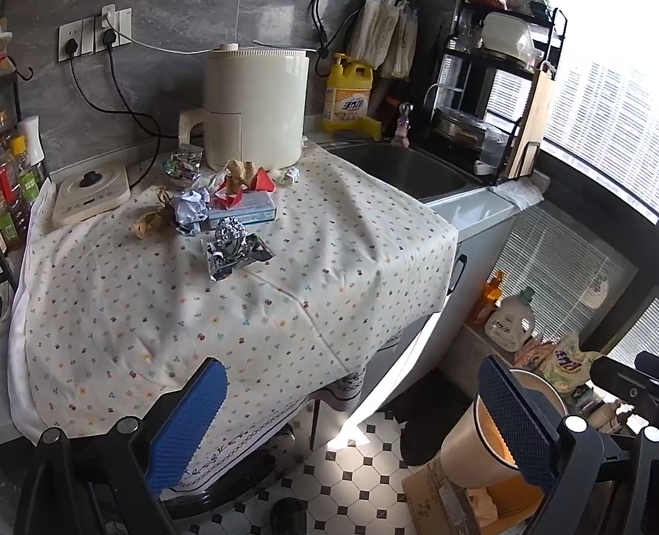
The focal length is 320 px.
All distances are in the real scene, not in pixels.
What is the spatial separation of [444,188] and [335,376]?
587 millimetres

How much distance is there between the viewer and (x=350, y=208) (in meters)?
0.522

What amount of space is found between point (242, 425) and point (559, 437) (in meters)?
0.437

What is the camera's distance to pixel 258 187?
0.508 m

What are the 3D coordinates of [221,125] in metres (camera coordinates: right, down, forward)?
(-0.205, -0.265, 0.525)

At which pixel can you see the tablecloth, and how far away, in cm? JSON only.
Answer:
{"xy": [259, 302], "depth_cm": 35.7}

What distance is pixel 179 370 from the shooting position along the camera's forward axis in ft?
0.976

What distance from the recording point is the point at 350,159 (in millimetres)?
846

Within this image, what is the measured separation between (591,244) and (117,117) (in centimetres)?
132.1

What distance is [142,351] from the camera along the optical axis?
283 millimetres

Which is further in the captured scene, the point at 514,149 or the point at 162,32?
the point at 514,149

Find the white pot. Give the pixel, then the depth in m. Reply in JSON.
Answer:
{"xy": [256, 107], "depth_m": 0.517}

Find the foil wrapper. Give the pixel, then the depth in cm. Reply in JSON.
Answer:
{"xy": [235, 251], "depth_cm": 39.1}

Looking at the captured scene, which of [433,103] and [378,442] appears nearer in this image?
[433,103]

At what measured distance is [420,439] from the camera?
1084 mm

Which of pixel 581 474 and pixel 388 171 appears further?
pixel 388 171

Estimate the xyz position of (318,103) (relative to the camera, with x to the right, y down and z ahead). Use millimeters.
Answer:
(-39, -481, 839)

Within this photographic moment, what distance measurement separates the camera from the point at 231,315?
337mm

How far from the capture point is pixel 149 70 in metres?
0.528

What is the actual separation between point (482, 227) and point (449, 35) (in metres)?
0.606
